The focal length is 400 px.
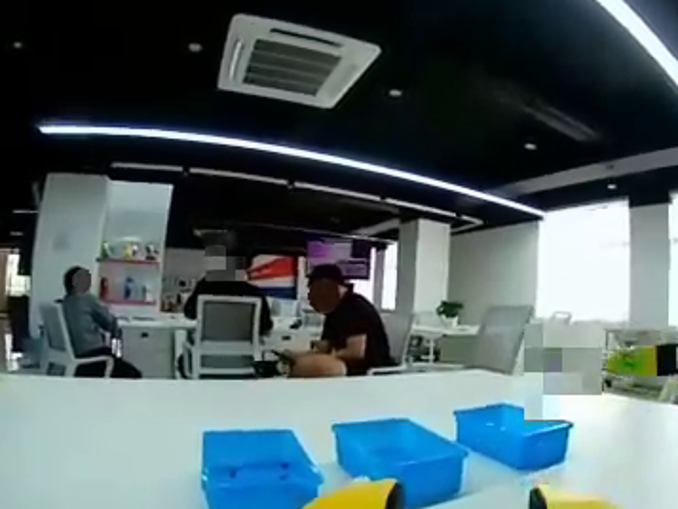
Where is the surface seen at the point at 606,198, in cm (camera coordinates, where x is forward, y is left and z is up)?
(419.0, -327.4, 80.9)

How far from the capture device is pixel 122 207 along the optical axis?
3.719m

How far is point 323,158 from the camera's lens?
4.107 m

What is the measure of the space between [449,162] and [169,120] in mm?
3035

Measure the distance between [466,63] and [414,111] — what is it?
2.638ft

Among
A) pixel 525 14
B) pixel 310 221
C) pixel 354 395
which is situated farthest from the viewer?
pixel 310 221

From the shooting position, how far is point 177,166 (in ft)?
15.973

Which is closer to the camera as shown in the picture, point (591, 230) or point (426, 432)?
point (426, 432)

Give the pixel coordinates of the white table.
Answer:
(67,500)

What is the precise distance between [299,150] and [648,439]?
152.28 inches

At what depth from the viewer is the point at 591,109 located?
2.758m

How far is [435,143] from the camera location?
12.839 ft

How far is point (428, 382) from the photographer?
1095 mm

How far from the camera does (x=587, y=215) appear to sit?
4437 mm

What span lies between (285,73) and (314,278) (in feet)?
4.555

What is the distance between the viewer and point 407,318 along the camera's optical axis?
255.6 cm

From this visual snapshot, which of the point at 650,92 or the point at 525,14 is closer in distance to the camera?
the point at 525,14

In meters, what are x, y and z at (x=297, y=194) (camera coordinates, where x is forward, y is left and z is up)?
(5.521, 0.599, 0.822)
